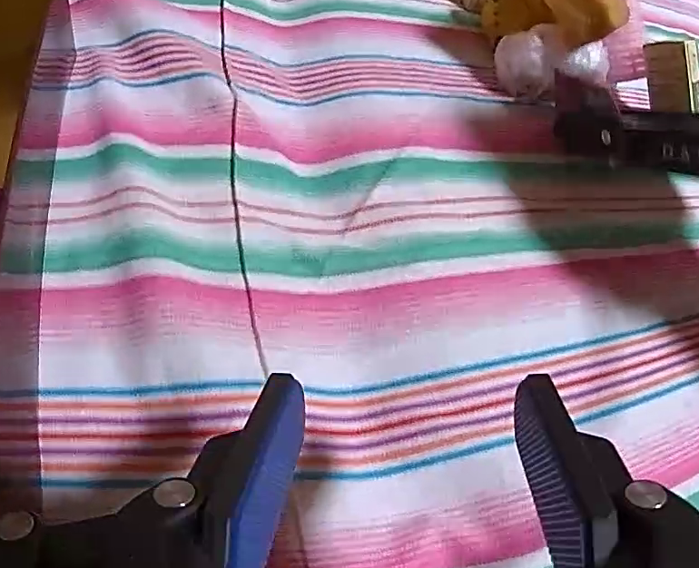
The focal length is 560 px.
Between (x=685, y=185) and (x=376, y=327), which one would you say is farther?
(x=685, y=185)

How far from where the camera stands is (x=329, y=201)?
23.1cm

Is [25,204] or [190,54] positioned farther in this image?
[190,54]

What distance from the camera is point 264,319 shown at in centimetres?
19.3

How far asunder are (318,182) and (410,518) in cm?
14.1

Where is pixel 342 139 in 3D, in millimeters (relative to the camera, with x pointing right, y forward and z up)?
(-4, 253, 67)

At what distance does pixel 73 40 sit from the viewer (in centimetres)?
24.2

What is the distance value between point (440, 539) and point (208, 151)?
0.575 ft

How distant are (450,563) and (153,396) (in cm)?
10.8

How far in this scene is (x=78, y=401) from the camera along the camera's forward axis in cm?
16.5

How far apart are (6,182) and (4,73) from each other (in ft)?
0.445

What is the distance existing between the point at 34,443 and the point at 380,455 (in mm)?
112

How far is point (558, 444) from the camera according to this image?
91 mm

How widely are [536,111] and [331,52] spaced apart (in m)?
0.123

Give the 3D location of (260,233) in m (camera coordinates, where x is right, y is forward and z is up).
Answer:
(-0.034, 0.213, 0.019)

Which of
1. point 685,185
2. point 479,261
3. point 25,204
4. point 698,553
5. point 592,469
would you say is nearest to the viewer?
point 698,553

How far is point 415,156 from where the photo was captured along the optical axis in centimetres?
25.2

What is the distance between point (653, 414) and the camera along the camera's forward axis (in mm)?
205

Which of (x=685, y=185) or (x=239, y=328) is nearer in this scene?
(x=239, y=328)

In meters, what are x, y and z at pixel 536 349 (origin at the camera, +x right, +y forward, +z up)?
(0.073, 0.210, -0.027)

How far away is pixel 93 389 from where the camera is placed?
168mm

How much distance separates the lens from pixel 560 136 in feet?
0.914

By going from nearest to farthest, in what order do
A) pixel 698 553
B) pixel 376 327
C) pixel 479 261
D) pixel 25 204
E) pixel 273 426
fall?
1. pixel 698 553
2. pixel 273 426
3. pixel 25 204
4. pixel 376 327
5. pixel 479 261
